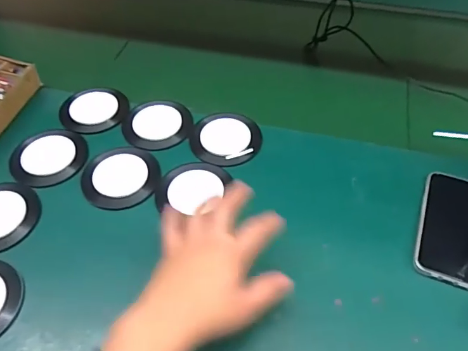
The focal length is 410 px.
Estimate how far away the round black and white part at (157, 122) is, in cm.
59.6
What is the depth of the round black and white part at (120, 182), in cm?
53.6
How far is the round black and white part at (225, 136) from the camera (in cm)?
57.3
